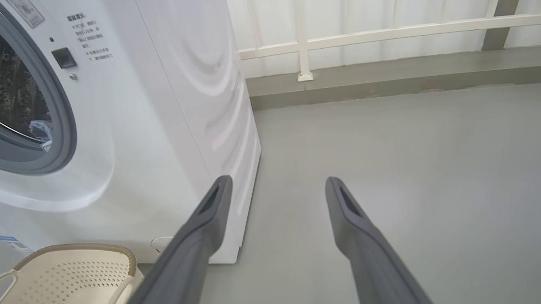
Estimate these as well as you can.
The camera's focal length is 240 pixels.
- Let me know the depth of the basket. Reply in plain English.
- Its depth is about 37.4cm.
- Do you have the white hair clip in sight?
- No
